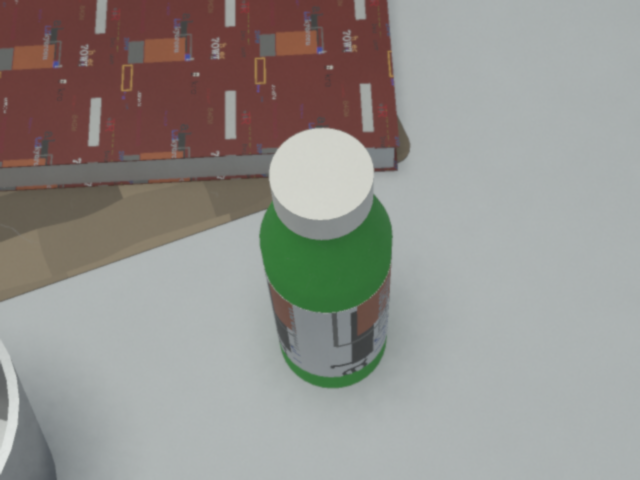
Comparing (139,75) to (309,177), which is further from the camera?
(139,75)

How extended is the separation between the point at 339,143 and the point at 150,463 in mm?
166

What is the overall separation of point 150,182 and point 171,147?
0.02m

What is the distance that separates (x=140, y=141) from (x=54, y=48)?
63mm

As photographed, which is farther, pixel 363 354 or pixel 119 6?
pixel 119 6

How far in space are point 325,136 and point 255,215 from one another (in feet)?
0.48

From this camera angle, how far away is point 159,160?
0.45 metres

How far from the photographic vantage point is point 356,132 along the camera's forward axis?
44.5cm

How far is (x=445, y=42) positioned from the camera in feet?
1.60

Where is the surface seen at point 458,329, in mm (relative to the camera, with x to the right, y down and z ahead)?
(55, 36, 430)

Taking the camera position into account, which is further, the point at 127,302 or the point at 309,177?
the point at 127,302

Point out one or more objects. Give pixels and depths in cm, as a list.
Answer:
- bottle (327, 258): 32.3 cm

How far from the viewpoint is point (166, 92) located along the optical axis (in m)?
0.46

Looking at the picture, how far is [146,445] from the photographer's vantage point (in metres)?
0.41

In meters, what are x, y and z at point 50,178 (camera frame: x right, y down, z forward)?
(-0.115, -0.026, 0.457)

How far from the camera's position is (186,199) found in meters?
0.46

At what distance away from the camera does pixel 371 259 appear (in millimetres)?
332

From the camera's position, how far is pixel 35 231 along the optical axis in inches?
17.87
